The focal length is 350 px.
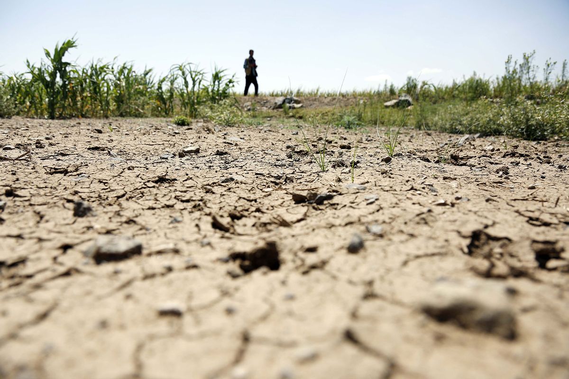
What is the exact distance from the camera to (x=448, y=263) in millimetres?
1467

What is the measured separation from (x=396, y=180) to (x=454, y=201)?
19.7 inches

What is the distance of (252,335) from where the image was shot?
108 cm

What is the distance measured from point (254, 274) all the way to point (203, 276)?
0.21 m

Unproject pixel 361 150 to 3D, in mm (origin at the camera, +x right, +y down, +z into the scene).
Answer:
(883, -449, 4008)

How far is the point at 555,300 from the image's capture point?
118cm

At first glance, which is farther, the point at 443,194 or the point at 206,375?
the point at 443,194

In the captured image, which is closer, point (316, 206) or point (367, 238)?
point (367, 238)

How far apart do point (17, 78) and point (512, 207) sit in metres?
8.70

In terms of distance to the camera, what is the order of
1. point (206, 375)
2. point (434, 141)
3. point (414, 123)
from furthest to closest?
point (414, 123) > point (434, 141) > point (206, 375)

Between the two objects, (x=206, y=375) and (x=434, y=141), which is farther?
(x=434, y=141)

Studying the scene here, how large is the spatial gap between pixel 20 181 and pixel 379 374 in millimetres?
2667

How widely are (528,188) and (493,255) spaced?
137 cm

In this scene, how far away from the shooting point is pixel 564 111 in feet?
17.0

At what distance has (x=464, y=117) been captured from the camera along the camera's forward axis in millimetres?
6645

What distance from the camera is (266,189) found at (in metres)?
2.56

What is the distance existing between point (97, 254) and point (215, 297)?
610 mm

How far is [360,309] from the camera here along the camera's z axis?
1175mm

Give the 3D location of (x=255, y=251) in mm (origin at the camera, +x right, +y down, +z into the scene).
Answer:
(-131, 281, 1573)

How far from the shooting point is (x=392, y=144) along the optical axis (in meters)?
4.76

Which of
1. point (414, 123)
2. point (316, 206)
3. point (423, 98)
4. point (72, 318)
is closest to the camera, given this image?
point (72, 318)

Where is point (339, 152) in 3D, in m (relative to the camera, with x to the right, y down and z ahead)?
(0.60, -0.40, 3.81)

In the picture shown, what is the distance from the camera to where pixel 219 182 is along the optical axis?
2662 millimetres
